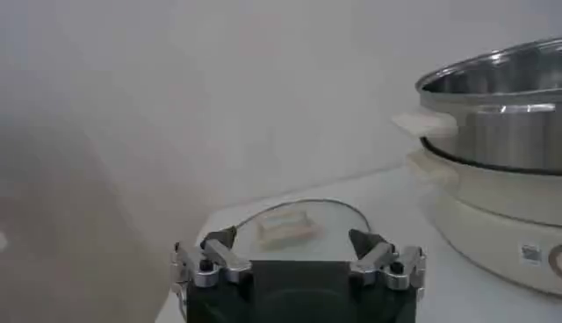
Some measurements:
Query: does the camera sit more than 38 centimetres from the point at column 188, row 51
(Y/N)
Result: Y
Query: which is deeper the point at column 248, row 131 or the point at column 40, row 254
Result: the point at column 40, row 254
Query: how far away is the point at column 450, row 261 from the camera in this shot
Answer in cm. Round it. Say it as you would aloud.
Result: thirty-eight centimetres
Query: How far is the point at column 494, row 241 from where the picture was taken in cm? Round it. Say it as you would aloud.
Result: thirty-one centimetres
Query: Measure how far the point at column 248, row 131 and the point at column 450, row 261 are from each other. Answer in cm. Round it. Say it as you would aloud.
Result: forty-five centimetres
